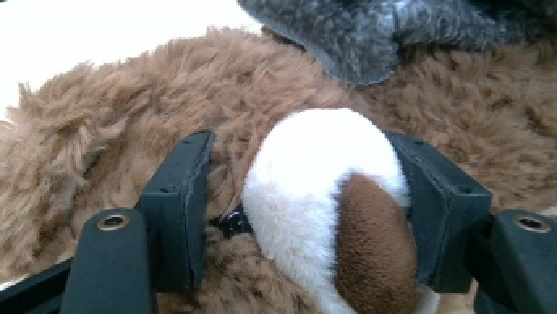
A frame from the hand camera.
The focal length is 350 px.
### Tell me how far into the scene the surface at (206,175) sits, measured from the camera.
Approximately 7.8 centimetres.

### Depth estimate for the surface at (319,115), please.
Approximately 7.7 centimetres.

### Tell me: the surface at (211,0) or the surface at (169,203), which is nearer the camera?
The surface at (169,203).

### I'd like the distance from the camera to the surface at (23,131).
Approximately 7.7 centimetres.

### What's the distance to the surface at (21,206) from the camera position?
Approximately 7.4 centimetres.

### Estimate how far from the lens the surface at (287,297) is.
Approximately 6.7 centimetres.

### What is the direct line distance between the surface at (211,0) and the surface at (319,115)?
Approximately 25.9 centimetres.

